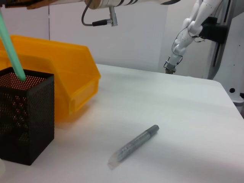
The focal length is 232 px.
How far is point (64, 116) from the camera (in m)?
0.40
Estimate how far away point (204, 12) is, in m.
1.73
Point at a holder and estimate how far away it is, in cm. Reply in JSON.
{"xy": [23, 118], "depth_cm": 28.7}
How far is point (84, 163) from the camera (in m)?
0.33
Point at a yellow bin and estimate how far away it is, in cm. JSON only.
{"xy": [64, 72], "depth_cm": 50.9}
